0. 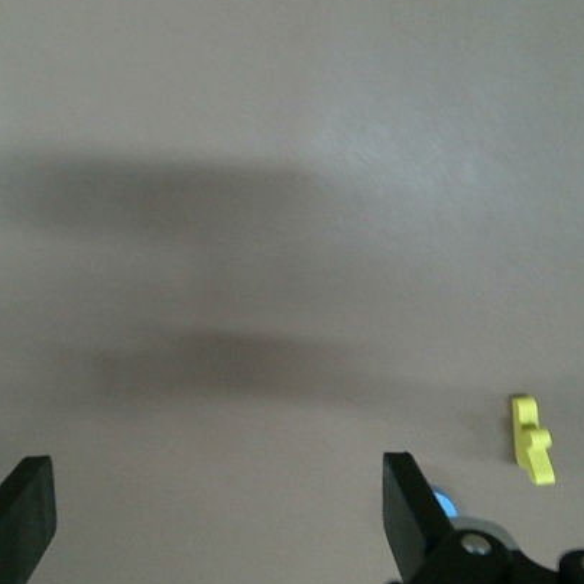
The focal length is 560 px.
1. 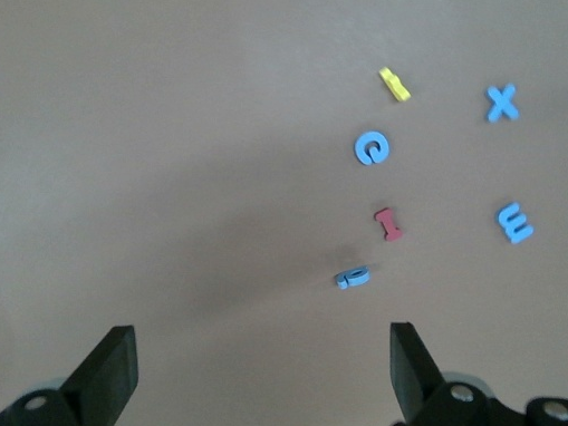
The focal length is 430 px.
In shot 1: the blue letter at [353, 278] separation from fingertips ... 27.7 cm
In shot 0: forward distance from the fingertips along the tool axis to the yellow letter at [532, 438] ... 7.8 cm
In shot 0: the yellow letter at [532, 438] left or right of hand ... right
